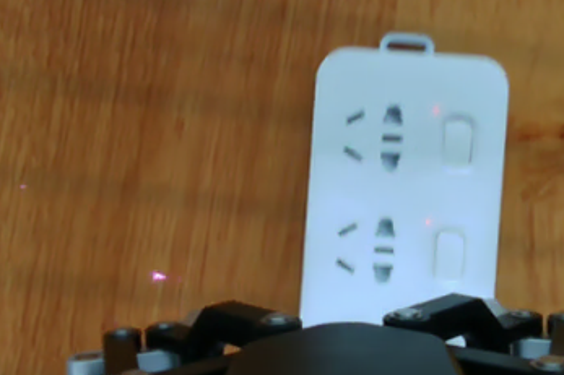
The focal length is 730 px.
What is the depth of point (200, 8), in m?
0.301
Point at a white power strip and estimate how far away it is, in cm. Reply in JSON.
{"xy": [412, 104], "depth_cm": 27.6}
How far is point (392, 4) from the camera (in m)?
0.303
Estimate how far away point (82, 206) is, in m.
0.301
